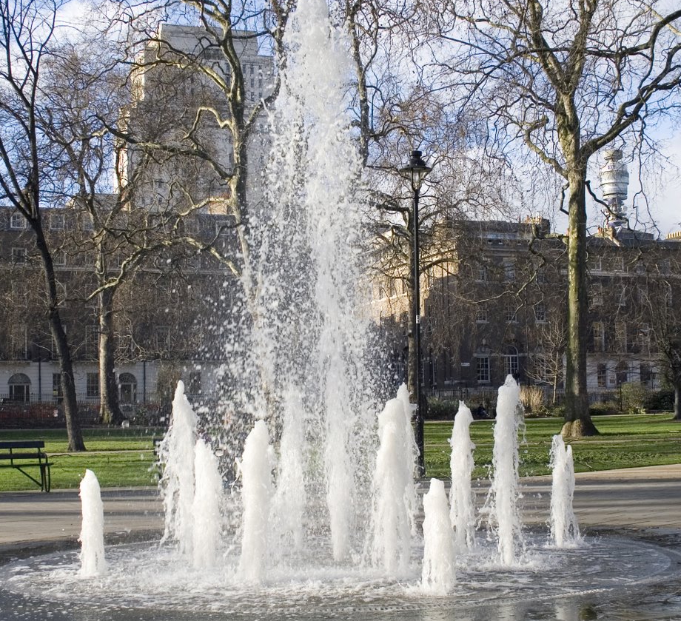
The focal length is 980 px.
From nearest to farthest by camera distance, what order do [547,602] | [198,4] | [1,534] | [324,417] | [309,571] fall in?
[547,602] → [309,571] → [1,534] → [324,417] → [198,4]

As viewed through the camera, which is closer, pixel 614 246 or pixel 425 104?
pixel 425 104

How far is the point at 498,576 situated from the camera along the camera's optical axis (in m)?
8.48

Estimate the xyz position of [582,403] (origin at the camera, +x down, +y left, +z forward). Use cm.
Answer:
(262, -678, 2751)

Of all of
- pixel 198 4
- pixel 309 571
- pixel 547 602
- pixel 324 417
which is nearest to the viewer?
pixel 547 602

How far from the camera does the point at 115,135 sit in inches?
992

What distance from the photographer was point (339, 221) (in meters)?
14.2

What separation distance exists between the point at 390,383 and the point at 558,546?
3480 cm

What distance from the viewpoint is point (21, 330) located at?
62137mm

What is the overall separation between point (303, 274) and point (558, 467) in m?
13.8

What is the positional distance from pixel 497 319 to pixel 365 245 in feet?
119

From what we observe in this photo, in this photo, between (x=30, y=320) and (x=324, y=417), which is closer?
(x=324, y=417)

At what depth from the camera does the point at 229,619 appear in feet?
23.1

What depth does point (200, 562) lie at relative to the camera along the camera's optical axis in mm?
9371

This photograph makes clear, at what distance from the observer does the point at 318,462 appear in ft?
63.6

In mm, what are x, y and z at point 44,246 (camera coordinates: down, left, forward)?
(-1794, 8331, 27733)

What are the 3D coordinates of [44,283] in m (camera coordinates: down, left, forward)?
(-0.92, 10.16, 33.84)

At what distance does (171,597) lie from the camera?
7.89m

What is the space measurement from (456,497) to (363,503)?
3.27 meters

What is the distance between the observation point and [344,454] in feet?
41.1

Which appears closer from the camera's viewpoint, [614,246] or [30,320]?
[614,246]

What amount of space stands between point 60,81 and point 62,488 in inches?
607

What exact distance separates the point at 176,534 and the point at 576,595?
17.8 ft
